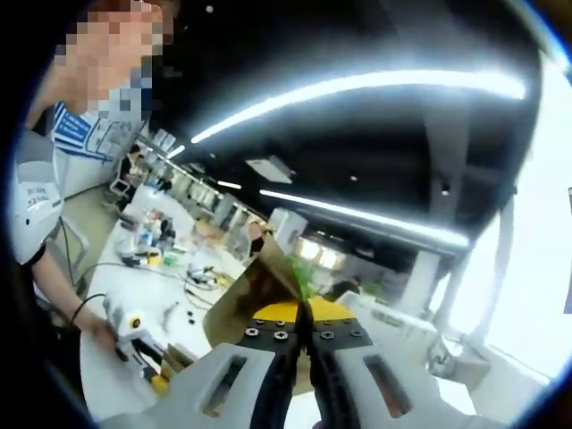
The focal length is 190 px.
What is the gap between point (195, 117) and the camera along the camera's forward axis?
3375 millimetres

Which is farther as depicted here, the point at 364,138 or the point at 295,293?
the point at 364,138

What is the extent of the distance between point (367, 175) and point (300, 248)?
3179mm

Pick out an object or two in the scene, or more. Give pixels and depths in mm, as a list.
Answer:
- single mask (255,291): 121 mm

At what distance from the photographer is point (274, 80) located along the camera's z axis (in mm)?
2016

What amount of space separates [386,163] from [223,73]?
285.8cm

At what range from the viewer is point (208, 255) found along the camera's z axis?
129.1 cm

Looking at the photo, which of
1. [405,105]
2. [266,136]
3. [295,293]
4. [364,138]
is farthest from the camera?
[266,136]

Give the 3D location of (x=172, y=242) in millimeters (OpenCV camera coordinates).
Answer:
(-667, 145, 817)

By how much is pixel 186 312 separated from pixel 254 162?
12.629 ft

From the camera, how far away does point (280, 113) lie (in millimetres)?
2613

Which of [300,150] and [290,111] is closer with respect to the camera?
[290,111]

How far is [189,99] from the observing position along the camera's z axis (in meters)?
2.848

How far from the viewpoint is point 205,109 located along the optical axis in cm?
302.4

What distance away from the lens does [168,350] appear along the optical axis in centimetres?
16.2

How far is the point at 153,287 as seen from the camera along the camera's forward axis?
0.488m

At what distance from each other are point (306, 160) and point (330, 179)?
2.058 ft

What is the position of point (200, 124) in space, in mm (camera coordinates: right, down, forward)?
(-2322, -2088, 3584)
